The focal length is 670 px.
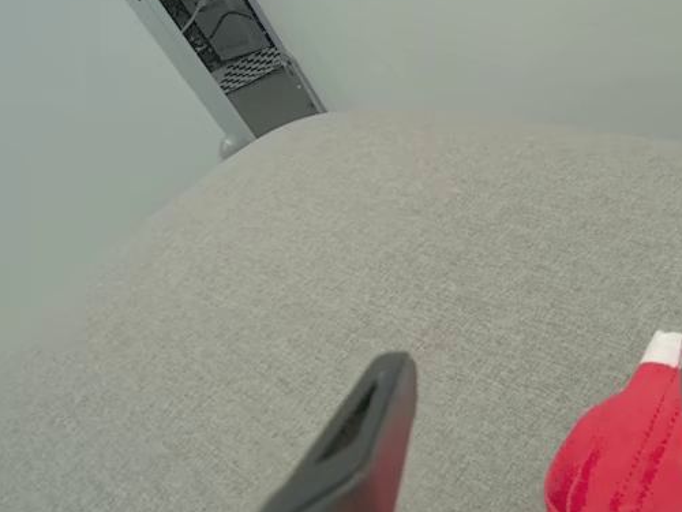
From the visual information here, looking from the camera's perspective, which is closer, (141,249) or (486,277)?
(486,277)

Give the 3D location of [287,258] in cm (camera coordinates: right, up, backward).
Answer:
(-2.9, -0.2, -42.2)

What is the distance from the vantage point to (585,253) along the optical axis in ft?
0.971

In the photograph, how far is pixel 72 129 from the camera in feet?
2.968

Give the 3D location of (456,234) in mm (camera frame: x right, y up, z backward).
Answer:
(61, 12, -358)

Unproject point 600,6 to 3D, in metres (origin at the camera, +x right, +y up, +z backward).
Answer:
(0.252, 0.248, -0.643)

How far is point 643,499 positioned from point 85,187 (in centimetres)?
87.4

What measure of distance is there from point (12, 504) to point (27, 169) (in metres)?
0.581

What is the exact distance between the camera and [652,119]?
68.3 cm

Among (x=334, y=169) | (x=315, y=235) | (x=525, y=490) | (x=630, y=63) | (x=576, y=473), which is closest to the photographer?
(x=576, y=473)

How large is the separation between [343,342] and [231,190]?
0.839ft

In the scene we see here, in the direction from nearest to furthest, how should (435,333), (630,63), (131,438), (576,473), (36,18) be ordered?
(576,473)
(435,333)
(131,438)
(630,63)
(36,18)

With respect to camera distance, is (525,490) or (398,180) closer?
(525,490)

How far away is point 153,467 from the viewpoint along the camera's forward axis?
339 millimetres

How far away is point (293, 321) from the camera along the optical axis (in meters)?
0.366

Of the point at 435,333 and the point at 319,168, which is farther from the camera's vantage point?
the point at 319,168

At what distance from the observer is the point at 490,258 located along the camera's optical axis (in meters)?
0.326

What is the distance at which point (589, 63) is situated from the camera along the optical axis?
70.6cm

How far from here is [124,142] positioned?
3.089ft

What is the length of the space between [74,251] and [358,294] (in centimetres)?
66.4

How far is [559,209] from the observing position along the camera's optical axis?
1.091 ft

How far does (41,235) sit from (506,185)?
27.21 inches

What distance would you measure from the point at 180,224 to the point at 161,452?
23.9cm
